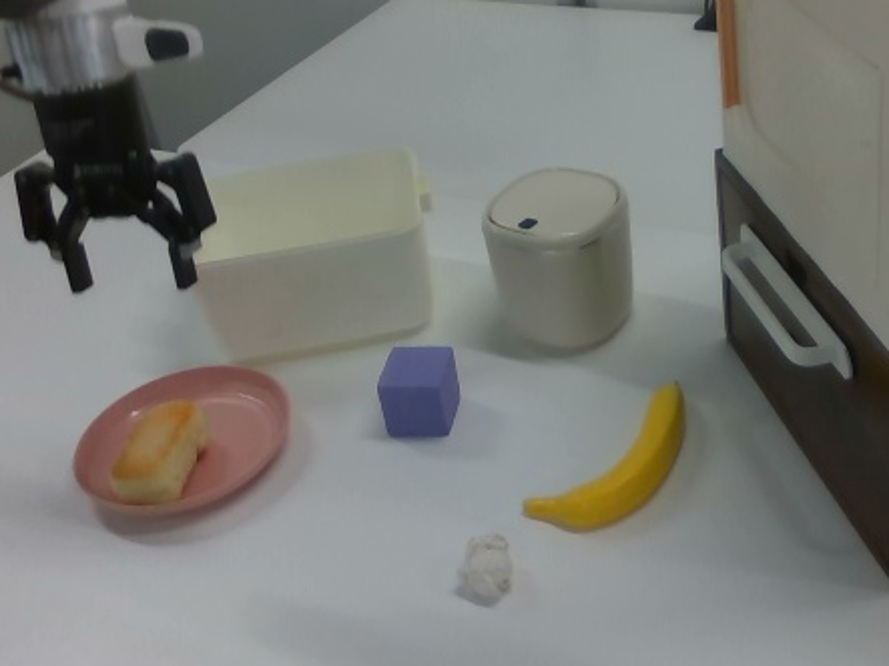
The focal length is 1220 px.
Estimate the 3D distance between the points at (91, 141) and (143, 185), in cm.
5.2
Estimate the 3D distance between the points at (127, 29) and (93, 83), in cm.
4.7
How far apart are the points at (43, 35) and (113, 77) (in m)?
0.059
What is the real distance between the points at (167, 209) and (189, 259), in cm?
4.2
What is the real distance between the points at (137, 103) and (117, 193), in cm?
7.0
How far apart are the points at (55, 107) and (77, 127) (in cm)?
2.1
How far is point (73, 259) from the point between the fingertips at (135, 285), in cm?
5.2
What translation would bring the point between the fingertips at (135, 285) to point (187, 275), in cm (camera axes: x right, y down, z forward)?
4.8, -0.8, -2.2
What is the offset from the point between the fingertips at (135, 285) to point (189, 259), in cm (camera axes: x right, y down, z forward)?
5.1, -2.0, -2.6
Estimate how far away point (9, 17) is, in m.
0.788
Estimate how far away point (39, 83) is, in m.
0.871
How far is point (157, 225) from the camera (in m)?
0.931
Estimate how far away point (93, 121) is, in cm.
88.7
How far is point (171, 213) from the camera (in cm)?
94.7
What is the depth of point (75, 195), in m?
0.927
